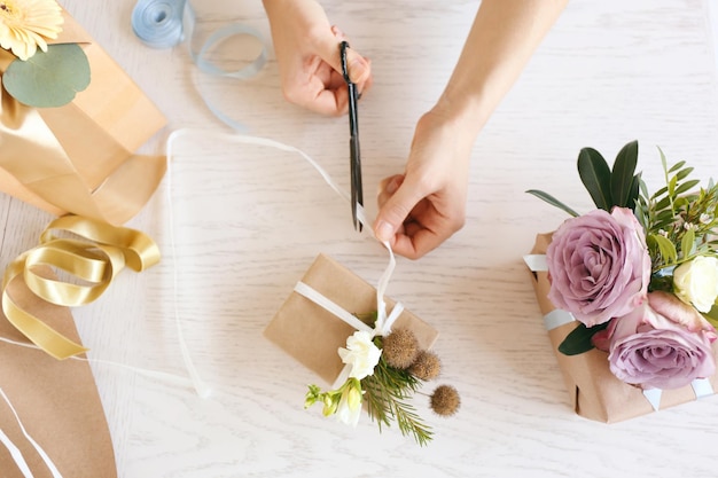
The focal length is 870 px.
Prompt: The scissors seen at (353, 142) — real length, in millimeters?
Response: 187 mm

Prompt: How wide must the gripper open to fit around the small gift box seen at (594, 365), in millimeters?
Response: 178 mm

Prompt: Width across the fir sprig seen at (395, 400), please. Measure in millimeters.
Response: 57 mm

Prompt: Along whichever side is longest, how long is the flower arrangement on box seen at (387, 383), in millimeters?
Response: 137 mm

